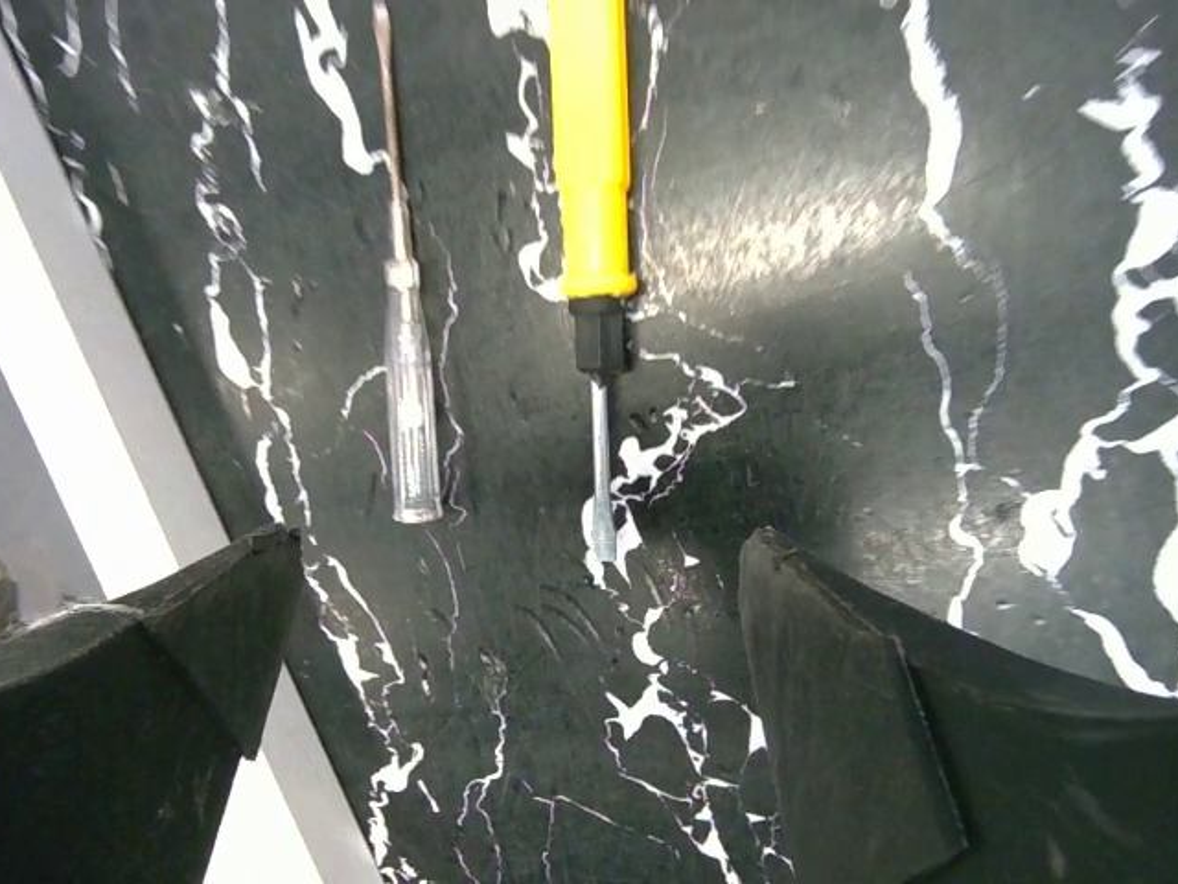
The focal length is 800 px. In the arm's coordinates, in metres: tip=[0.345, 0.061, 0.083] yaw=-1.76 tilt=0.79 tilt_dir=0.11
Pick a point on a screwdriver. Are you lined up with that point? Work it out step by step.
Screwdriver: at (589, 72)
Spot straight below the gripper: (594, 484)
Gap right in the picture ~ 0.003 m
Gap up in the picture ~ 0.099 m
Picture right, in the arm's axes = (cos(yaw), sin(yaw)) = (cos(-1.76), sin(-1.76)) = (-0.188, -0.982)
Picture up, in the arm's axes = (-sin(yaw), cos(yaw)) = (0.982, -0.188)
Move = gap right * picture right + gap up * picture up = 0.003 * (-0.188, -0.982) + 0.099 * (0.982, -0.188) = (0.097, -0.022) m
Target = tip + move = (0.345, 0.061) + (0.097, -0.022) = (0.442, 0.039) m
Distance to move = sqrt(0.097**2 + (-0.022)**2) = 0.099 m
Lined up (within 0.02 m)? 0.099 >= 0.02, so no
